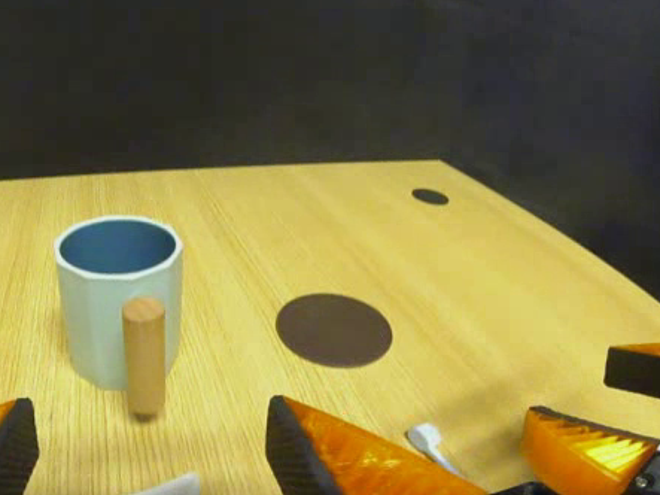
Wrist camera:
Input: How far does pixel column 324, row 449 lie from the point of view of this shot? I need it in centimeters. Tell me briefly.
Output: 11.7 centimetres from the camera.
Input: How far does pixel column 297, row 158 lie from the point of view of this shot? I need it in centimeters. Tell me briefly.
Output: 72.4 centimetres from the camera.
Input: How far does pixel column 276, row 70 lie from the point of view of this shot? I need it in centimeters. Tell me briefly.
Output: 62.8 centimetres from the camera.
